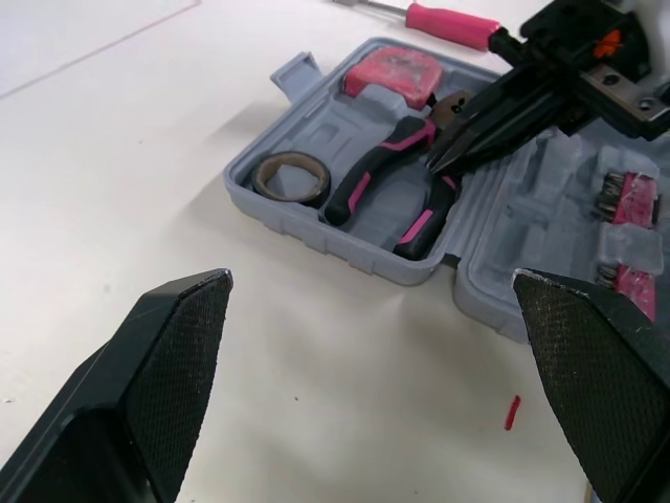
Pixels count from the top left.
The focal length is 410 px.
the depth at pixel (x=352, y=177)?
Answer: About 22.0 cm.
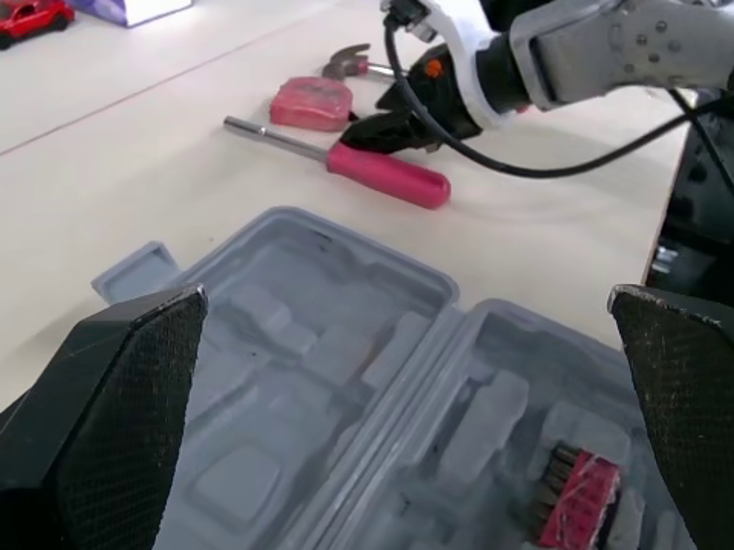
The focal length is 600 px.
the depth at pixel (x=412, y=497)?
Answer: About 23.3 cm.
